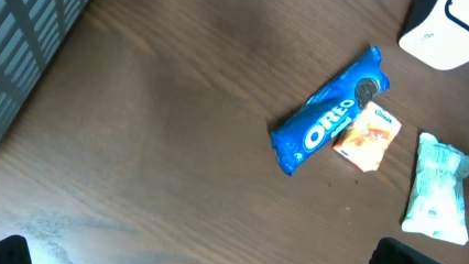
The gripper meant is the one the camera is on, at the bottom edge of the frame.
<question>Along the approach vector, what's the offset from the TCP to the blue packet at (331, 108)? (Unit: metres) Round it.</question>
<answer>0.31 metres.</answer>
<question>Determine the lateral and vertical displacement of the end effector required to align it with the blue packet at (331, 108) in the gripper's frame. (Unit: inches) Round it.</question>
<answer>6 inches right and 3 inches down.</answer>
